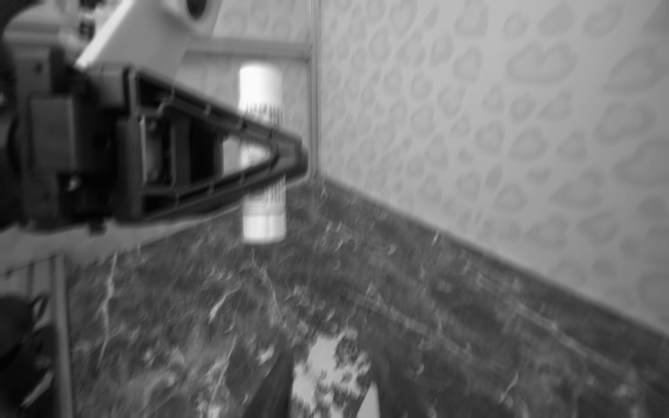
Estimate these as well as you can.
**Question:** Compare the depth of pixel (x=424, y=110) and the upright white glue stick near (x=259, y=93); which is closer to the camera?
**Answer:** the upright white glue stick near (x=259, y=93)

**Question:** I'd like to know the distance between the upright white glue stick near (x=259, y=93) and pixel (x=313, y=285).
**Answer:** ~39.4 cm

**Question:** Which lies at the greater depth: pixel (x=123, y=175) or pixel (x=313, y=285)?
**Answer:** pixel (x=313, y=285)

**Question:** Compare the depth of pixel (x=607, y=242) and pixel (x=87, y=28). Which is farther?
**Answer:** pixel (x=607, y=242)

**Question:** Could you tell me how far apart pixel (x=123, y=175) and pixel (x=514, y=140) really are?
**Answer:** ~62.4 cm

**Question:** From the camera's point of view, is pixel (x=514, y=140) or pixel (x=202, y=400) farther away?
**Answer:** pixel (x=514, y=140)

